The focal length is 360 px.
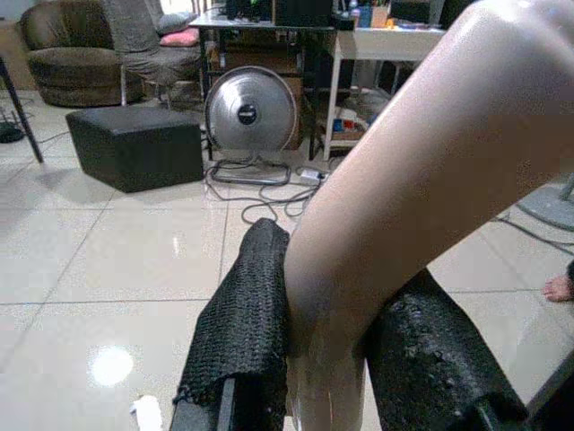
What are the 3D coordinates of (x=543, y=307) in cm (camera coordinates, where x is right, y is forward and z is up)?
(81.9, 115.9, -30.1)

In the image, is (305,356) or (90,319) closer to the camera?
(305,356)

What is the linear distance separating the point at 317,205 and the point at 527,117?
0.146ft

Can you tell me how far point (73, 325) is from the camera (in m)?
1.02

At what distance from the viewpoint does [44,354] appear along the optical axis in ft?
3.09

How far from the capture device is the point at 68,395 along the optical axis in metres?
0.86

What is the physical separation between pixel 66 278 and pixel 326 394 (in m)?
1.31

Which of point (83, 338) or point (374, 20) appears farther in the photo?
point (374, 20)

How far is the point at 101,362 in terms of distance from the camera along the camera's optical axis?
0.93m

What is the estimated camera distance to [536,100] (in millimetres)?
68

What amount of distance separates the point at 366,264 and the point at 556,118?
0.157 feet

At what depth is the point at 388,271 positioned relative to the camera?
61 millimetres

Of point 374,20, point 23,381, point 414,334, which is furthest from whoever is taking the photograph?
point 374,20

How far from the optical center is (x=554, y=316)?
1.13 m

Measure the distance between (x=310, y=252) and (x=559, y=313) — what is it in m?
1.41

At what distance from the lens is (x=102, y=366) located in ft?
3.02

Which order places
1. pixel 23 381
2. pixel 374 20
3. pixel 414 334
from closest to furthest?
pixel 414 334, pixel 23 381, pixel 374 20

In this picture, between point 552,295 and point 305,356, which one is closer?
point 305,356

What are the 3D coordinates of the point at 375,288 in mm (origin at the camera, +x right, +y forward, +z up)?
(15, 63, -13)

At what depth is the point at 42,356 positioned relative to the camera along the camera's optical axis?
94.0 cm

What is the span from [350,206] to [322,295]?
0.02 m

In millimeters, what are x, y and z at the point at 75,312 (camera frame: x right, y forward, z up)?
(-613, 1051, -288)
